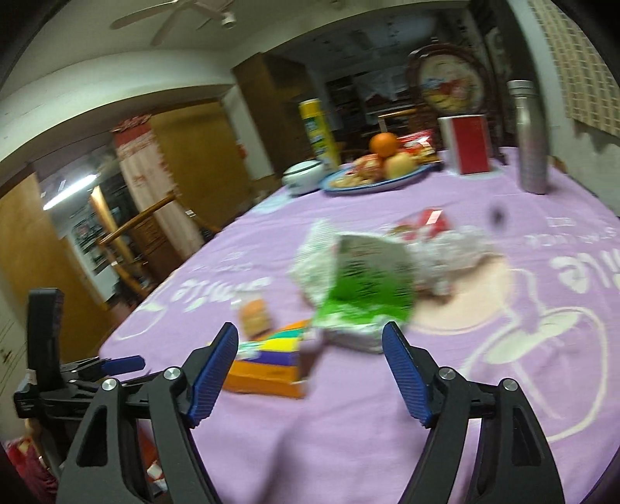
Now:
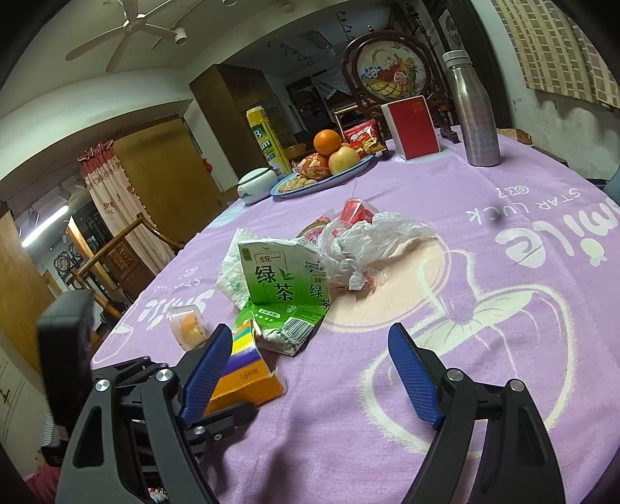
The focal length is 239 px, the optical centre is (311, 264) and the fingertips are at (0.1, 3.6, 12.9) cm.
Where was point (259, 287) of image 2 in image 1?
[343, 281]
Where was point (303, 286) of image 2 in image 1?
[390, 286]
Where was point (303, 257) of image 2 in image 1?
[397, 257]
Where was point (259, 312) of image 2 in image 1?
[342, 307]
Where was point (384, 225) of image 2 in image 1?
[471, 237]
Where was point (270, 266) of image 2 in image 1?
[363, 261]
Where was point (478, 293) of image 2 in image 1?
[541, 309]
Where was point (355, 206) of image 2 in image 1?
[435, 215]
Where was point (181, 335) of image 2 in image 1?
[242, 322]
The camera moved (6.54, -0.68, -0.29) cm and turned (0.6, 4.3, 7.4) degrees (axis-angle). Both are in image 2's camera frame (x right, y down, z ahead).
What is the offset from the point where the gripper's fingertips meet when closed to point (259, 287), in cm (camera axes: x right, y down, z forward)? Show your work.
Match in image 1: (343, 281)
Lens distortion: small
Corrected for the turn = (343, 281) rotated by (-0.6, -4.3, -7.4) degrees = (327, 280)
Shift in x = 327 - 259 = 68 px
Pixels from centre = 327 - 311 = 16 px
Depth = (focal length * move right - pixels from centre * move ahead) / shift = (239 * 6.54 - 16 * (-0.29)) / 68 = (1563.06 - (-4.64)) / 68 = 1567.7 / 68 = 23.1 cm
Right of the camera = (x - centre x) * depth / focal length = (259 - 311) * 23.1 / 239 = -5.0 cm
Down from the camera = (y - centre y) * depth / focal length = (287 - 264) * 23.1 / 239 = 2.2 cm
From the fingertips = (right, down, depth) - fingertips = (-5.0, 2.2, 23.1) - (0.1, 3.6, 12.9) = (-5.1, -1.4, 10.2) cm
Would the fingertips close on that exact spot? no
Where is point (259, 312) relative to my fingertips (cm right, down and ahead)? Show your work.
Match in image 1: (342, 307)
Lens distortion: small
Corrected for the turn = (342, 307) rotated by (-0.6, -4.3, -7.4) degrees = (329, 306)
Shift in x = 329 - 259 = 70 px
Pixels from centre = 329 - 311 = 18 px
Depth = (focal length * move right - pixels from centre * move ahead) / shift = (239 * 6.54 - 18 * (-0.29)) / 70 = (1563.06 - (-5.22)) / 70 = 1568.28 / 70 = 22.4 cm
Right of the camera: about -5.0 cm
Down from the camera: about 4.6 cm
From the fingertips = (right, down, depth) - fingertips = (-5.0, 4.6, 22.4) - (0.1, 3.6, 12.9) = (-5.1, 1.0, 9.5) cm
Would the fingertips close on that exact spot? no
